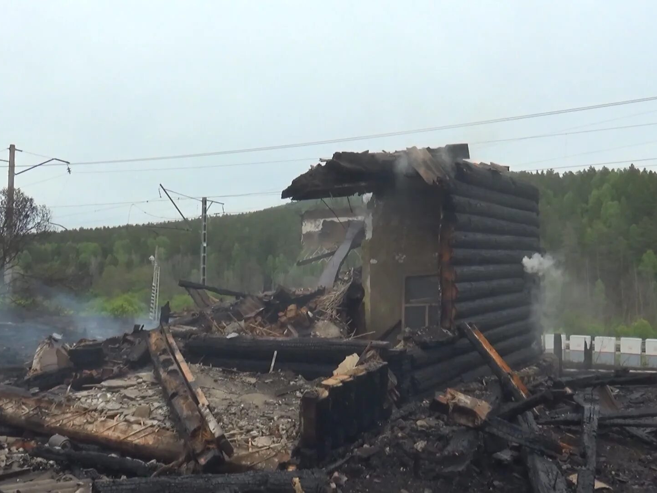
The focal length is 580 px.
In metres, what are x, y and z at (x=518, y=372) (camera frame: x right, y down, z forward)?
(3.76, 2.50, 11.55)

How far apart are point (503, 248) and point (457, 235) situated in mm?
2553

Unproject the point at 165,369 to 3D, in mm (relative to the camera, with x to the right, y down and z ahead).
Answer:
(-2421, 1819, 8670)

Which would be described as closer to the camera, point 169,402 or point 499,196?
point 169,402

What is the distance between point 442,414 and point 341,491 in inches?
97.6

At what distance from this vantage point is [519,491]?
5.55 m

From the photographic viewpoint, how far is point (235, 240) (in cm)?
5239

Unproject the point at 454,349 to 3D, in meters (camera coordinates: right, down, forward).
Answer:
(2.15, 1.76, 9.94)

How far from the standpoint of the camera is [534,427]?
22.9 ft

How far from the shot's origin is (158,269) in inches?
1336

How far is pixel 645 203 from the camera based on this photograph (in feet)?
125

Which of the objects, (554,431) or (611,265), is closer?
(554,431)

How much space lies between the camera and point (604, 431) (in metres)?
7.00

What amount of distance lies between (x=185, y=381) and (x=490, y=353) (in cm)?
451

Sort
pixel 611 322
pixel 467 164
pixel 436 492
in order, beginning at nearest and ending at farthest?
pixel 436 492 < pixel 467 164 < pixel 611 322

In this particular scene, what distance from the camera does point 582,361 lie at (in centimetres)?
1817

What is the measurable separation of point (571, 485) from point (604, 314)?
31.7m

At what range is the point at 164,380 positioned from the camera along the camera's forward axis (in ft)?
26.6

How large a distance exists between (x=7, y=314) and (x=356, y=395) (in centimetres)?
2253

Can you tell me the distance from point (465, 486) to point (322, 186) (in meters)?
6.19

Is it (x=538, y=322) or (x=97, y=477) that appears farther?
(x=538, y=322)

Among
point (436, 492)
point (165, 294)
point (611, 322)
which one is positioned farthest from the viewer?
point (165, 294)

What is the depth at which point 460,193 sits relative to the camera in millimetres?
10120
